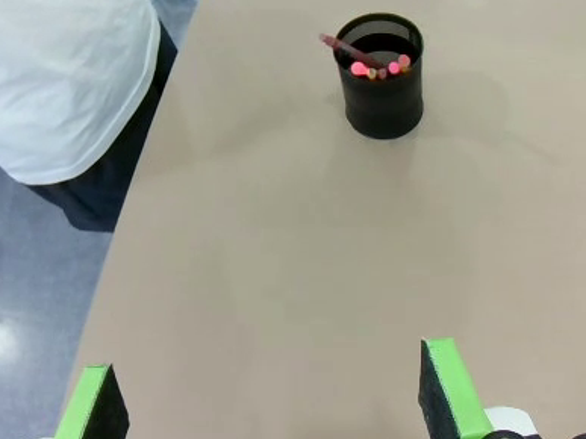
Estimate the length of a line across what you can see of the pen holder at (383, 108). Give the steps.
True span ~ 12.4 cm
Opposite edges: (379, 14), (379, 138)
Span in pixels = 138 - 14 = 124 px
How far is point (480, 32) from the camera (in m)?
0.575
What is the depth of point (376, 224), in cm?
51.6
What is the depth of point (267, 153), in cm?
57.6
